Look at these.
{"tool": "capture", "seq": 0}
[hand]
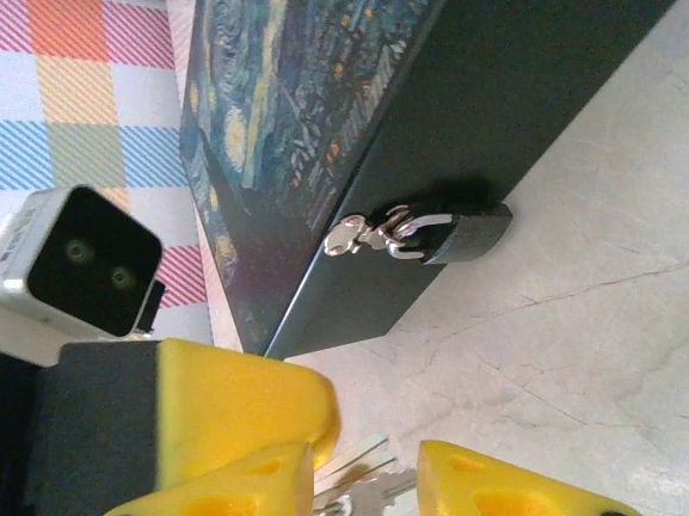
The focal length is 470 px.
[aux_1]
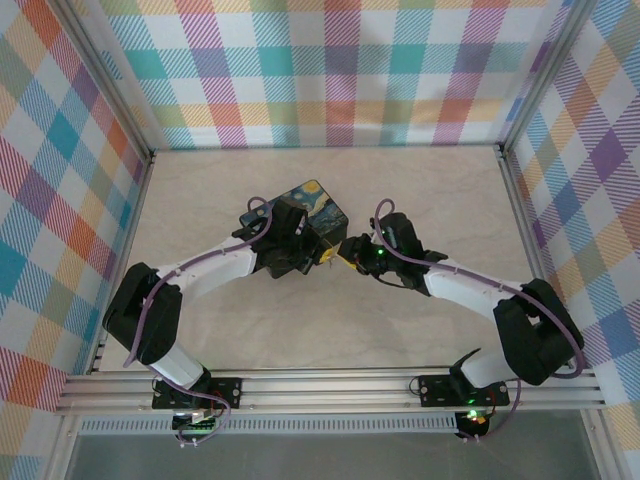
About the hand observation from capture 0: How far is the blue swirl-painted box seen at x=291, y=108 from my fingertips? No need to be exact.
13 cm
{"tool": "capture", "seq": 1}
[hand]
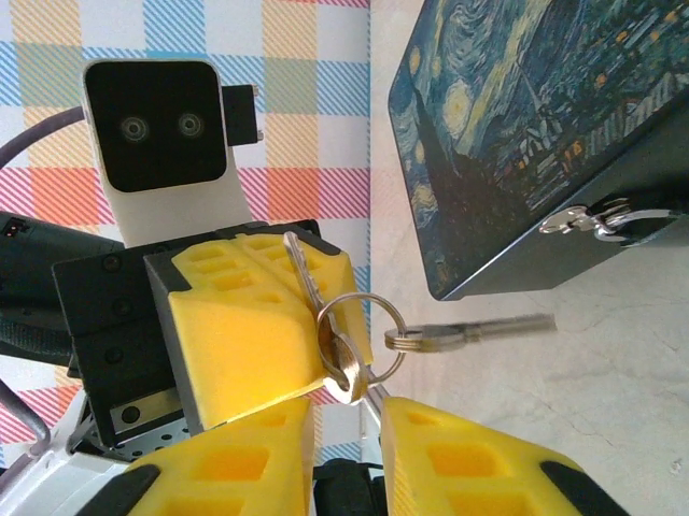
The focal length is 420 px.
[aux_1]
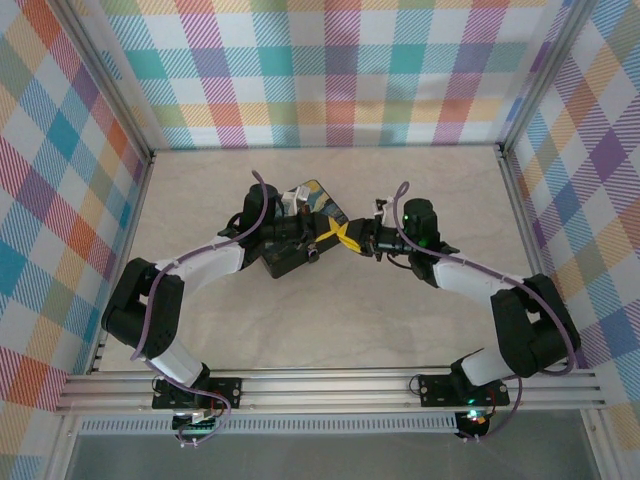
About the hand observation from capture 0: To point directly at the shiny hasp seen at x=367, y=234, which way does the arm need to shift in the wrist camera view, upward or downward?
up
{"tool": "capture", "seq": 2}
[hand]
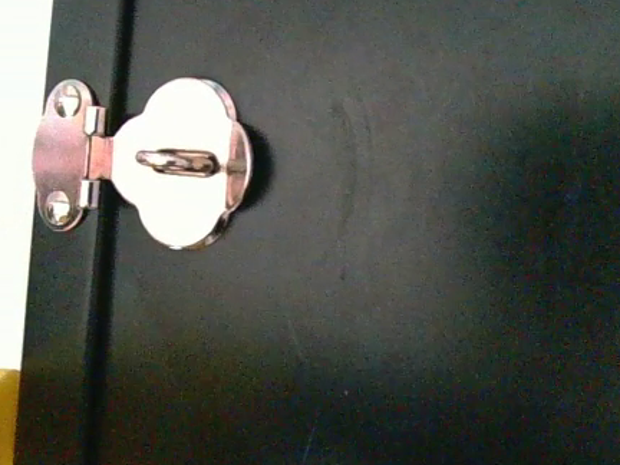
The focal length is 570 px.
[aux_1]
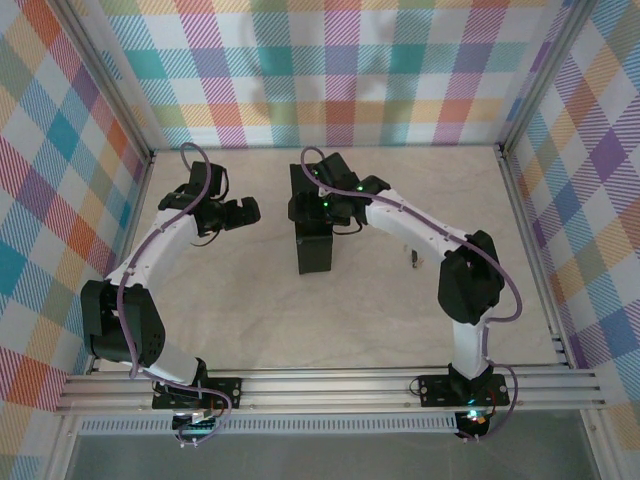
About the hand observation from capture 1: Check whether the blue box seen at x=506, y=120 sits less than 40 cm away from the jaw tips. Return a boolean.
true
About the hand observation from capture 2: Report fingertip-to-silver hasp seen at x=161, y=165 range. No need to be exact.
5 cm
